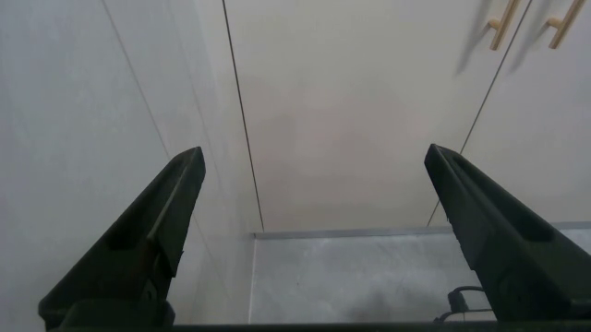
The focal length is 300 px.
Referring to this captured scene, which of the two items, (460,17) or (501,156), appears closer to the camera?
(460,17)

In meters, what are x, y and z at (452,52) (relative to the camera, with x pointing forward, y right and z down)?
(0.395, 0.209, -0.155)

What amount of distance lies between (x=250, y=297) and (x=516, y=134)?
0.610 metres

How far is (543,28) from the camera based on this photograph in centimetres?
37.8

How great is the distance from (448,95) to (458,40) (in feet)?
0.269

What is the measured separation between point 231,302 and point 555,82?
60.1 centimetres

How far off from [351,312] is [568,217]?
505 mm

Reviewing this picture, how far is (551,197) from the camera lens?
0.593 meters

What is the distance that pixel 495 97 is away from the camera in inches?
17.35

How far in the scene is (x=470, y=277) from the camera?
701 mm

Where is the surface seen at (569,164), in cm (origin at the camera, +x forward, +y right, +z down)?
(53.3, 49.1, -0.8)

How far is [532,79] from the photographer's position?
425 mm

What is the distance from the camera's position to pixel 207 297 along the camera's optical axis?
1.265ft

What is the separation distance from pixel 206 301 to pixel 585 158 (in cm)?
66.6

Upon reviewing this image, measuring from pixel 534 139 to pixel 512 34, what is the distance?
0.206 metres

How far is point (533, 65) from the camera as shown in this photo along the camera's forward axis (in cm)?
41.0

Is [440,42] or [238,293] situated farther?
[238,293]

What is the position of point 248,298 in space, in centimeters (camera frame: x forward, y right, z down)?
(65.9, -10.1, 28.4)

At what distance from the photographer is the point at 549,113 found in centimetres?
46.3

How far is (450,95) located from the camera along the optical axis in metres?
0.440
